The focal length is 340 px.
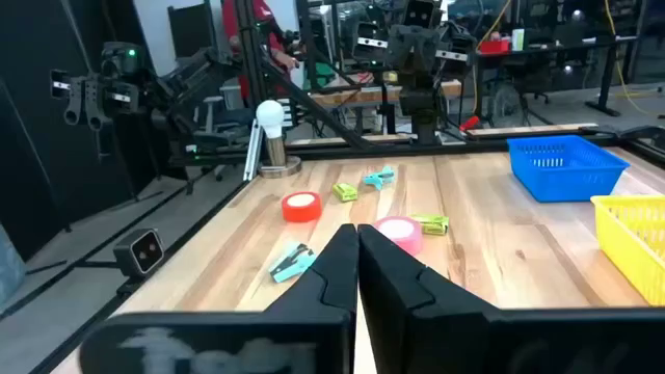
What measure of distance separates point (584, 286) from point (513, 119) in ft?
11.203

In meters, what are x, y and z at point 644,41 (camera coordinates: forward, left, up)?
(3.624, -3.397, 1.575)

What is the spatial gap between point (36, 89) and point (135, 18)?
1.271m

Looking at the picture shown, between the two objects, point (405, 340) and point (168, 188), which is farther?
point (168, 188)

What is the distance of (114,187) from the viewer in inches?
112.19

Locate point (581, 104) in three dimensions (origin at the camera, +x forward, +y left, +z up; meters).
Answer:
(3.753, -2.815, 0.924)

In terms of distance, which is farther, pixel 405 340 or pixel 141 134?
pixel 141 134

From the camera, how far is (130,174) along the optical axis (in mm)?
3121

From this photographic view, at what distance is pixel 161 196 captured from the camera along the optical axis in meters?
3.057

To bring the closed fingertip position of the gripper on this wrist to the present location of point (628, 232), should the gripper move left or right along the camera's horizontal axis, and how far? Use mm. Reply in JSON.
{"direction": "right", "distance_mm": 264}

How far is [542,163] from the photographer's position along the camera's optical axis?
1.903 feet

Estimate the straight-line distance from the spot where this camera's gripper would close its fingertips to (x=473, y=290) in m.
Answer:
0.281

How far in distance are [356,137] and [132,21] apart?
328.5 cm

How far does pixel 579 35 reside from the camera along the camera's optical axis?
3433 millimetres

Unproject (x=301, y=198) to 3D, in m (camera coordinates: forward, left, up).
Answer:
(0.535, 0.046, -0.019)

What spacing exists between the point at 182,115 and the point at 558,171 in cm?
77.8

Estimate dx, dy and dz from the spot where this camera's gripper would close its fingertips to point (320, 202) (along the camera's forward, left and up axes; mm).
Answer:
(428, 27, -6)

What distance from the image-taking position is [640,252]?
29.4cm

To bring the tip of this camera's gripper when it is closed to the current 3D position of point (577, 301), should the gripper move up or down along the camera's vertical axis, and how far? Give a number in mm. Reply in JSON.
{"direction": "down", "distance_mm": 89}

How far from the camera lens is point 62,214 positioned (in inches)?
94.16

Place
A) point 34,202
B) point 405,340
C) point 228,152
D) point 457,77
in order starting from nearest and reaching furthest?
point 405,340 → point 457,77 → point 228,152 → point 34,202

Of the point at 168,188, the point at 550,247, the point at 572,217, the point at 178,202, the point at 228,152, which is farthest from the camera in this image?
the point at 168,188

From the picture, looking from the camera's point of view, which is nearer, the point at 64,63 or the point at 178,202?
the point at 64,63

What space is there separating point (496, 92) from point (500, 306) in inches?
139.47

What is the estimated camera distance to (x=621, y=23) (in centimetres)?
356.4

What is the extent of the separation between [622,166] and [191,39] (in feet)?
13.272

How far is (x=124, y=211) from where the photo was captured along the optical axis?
111.13 inches
